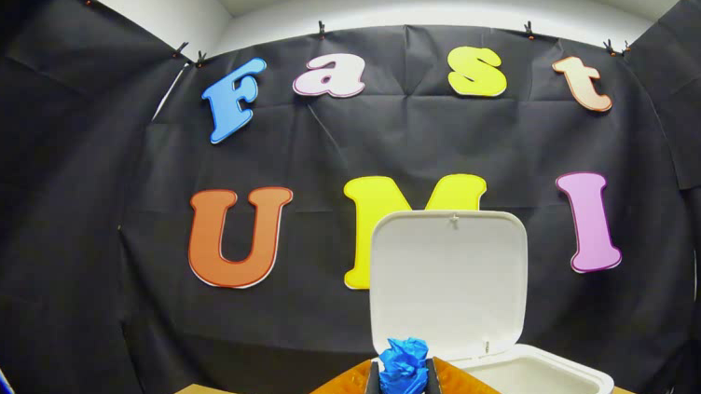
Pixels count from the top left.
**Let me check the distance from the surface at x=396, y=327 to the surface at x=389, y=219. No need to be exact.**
Around 5 in.

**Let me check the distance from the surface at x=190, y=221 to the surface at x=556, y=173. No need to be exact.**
Around 37 in.

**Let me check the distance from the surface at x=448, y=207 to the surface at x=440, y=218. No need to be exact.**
Around 14 in.

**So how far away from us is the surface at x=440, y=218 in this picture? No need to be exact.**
About 12 in from the camera.

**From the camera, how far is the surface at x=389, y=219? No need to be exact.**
It's about 12 in away.

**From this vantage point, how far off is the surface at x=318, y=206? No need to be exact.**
The camera is 28 in from the surface at x=318, y=206.

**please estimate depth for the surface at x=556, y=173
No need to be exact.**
About 24 in.

